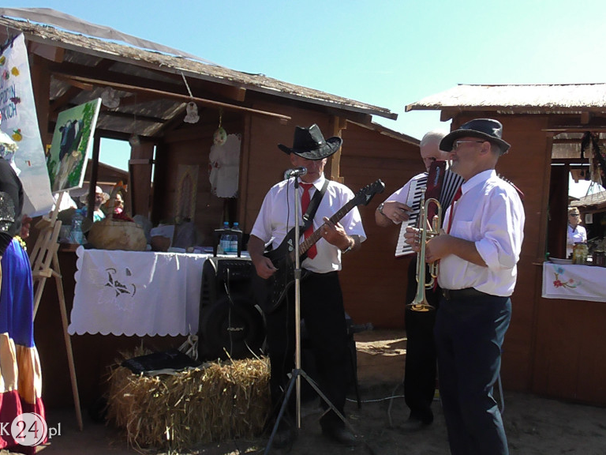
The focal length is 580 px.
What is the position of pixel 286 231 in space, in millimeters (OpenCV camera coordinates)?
(-118, 30, 4085)

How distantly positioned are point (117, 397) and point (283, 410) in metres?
1.29

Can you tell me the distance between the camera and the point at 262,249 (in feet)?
13.5

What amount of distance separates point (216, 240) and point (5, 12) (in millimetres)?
2799

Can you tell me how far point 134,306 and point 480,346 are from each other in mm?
2872

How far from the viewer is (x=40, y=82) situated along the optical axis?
4.87 meters

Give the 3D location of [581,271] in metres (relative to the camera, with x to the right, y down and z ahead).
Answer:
(2.46, 0.39, 5.02)

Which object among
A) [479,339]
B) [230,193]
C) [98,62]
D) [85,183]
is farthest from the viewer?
[85,183]

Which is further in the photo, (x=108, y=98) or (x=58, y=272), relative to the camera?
(x=108, y=98)

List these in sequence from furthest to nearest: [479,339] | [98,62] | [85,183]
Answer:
[85,183] > [98,62] > [479,339]

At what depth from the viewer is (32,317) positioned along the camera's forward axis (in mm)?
3640

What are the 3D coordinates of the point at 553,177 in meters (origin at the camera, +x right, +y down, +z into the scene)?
(3.59, -0.72, 8.15)

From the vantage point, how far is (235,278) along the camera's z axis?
15.5ft

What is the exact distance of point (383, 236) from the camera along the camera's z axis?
8.70 meters

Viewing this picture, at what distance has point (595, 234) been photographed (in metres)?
14.7

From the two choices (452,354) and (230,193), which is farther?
(230,193)

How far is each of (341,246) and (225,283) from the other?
1344 millimetres

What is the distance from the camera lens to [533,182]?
545cm

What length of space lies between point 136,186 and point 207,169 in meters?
1.56

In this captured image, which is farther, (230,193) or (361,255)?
(361,255)

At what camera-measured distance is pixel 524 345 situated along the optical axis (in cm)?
544

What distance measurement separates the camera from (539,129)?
546cm

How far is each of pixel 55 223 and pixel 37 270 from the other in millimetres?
341
